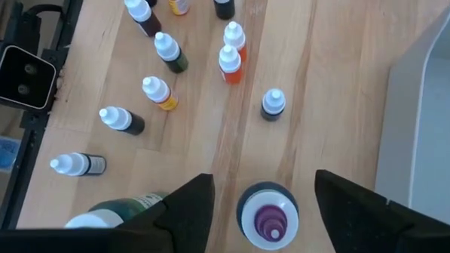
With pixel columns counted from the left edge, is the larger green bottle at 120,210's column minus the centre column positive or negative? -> Negative
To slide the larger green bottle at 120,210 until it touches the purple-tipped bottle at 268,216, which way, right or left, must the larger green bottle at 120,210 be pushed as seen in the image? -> Right
